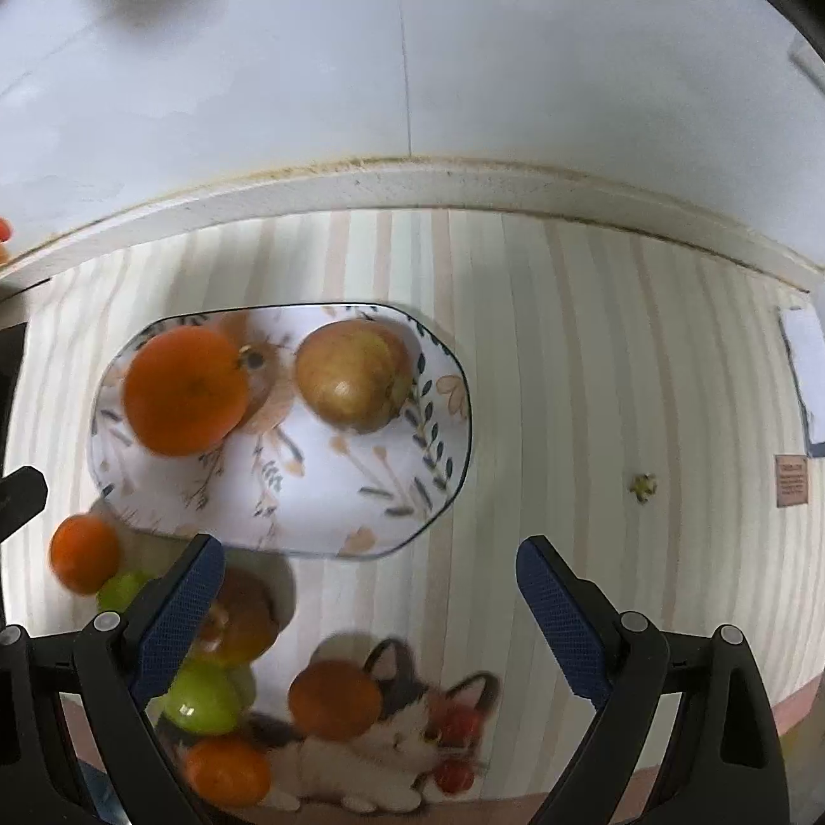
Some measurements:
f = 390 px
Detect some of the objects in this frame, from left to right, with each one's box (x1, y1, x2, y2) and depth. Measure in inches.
1. orange fruit: [49, 513, 121, 595], 8.6 in
2. white floral tray: [89, 304, 472, 558], 9.8 in
3. green fruit: [96, 571, 151, 613], 8.2 in
4. orange fruit: [122, 326, 249, 456], 7.7 in
5. green fruit: [164, 659, 244, 736], 7.7 in
6. green fruit: [226, 666, 257, 710], 9.1 in
7. orange fruit: [287, 660, 382, 741], 7.4 in
8. reddish-brown round fruit: [295, 319, 412, 433], 7.7 in

